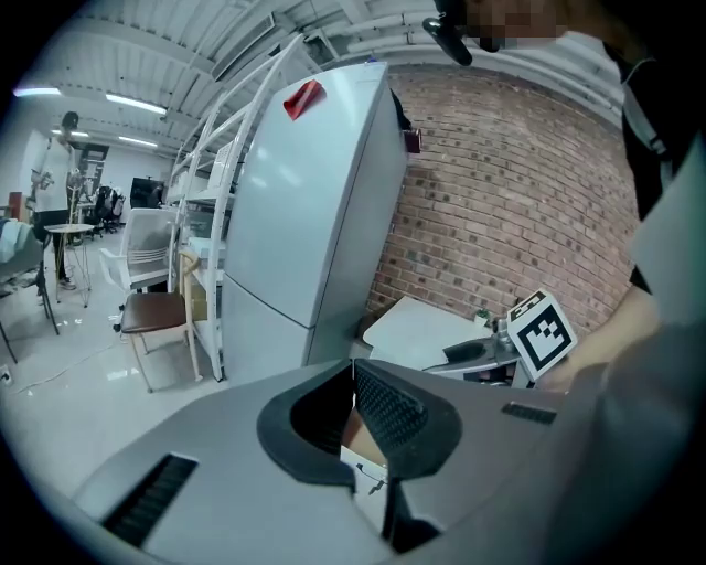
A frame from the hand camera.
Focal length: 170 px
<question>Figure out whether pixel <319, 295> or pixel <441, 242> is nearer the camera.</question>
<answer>pixel <319, 295></answer>
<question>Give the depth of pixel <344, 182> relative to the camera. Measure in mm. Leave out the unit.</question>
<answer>357</answer>
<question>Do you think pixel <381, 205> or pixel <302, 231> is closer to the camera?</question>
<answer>pixel <302, 231></answer>
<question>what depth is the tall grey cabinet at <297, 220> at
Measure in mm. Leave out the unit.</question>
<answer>419</answer>
